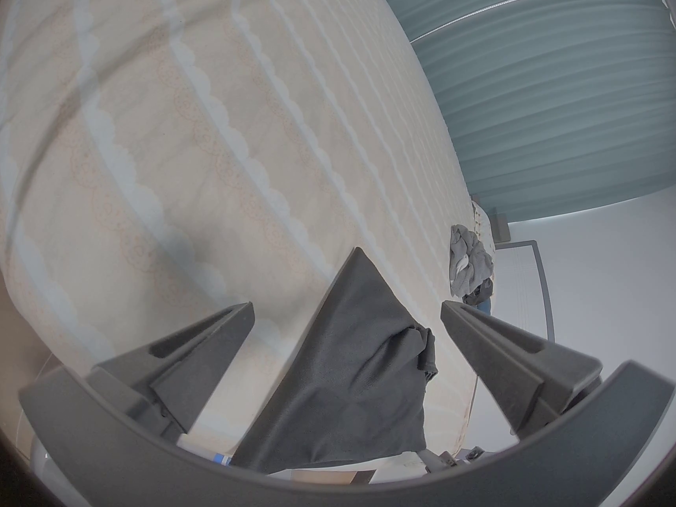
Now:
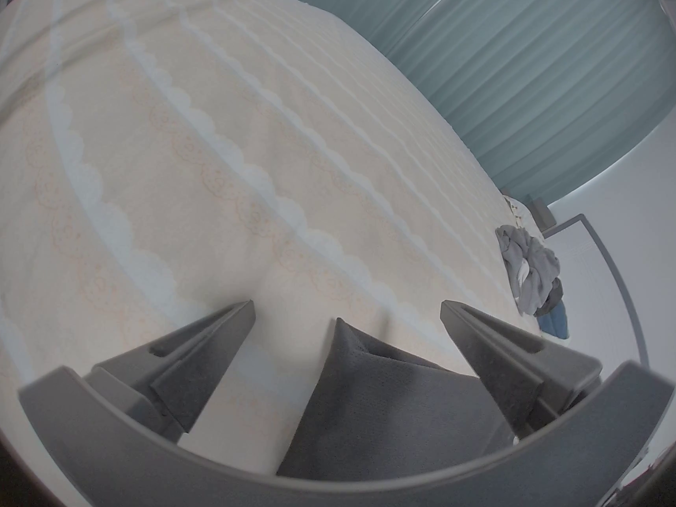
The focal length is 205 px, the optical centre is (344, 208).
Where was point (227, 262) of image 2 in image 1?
[310, 203]
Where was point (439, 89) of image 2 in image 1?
[449, 89]
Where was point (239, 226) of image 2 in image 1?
[315, 185]
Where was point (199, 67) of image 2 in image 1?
[289, 59]
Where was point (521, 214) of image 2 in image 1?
[481, 222]
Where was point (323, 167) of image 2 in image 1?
[354, 156]
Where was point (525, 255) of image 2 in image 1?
[468, 252]
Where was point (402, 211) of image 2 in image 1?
[390, 194]
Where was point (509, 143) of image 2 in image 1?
[494, 158]
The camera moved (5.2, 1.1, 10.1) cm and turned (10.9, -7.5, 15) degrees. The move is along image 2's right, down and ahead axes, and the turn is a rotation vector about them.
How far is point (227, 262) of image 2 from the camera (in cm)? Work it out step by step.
Match in image 1: (310, 203)
Lens distortion: too large to triangulate
Estimated depth ≈ 8.7 cm
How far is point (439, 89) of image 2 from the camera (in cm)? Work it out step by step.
Match in image 1: (449, 89)
Lens distortion: too large to triangulate
Estimated depth ≈ 118.9 cm
